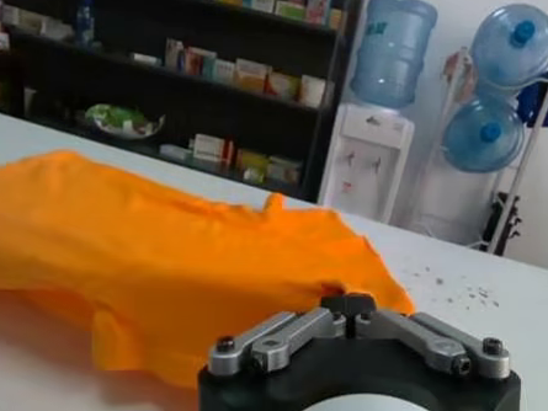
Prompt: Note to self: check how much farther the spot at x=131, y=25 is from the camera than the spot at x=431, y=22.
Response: 0.65 m.

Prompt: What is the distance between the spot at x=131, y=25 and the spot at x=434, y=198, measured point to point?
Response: 1.71 m.

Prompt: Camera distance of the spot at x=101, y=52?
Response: 1.92 m.

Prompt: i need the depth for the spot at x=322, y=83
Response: 1.64 m.

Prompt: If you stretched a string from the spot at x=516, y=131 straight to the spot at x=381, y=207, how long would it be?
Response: 0.57 m.

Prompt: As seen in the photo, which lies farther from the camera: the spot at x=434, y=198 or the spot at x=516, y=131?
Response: The spot at x=434, y=198.

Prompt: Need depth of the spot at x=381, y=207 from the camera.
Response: 1.60 m.

